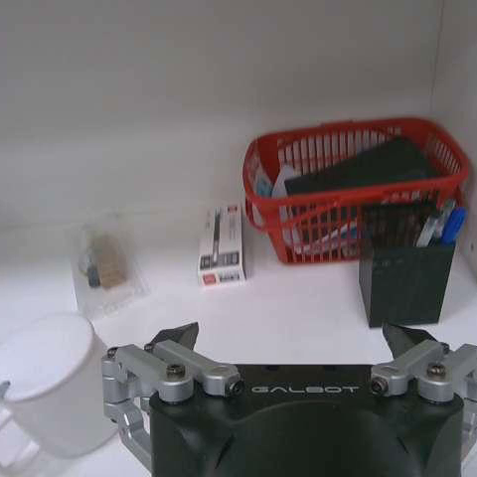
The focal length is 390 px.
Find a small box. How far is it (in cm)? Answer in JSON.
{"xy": [221, 242], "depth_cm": 51.7}
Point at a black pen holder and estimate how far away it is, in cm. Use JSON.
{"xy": [407, 277], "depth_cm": 36.1}
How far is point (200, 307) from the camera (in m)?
0.464
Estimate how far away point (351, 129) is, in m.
0.540
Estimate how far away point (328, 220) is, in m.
0.432
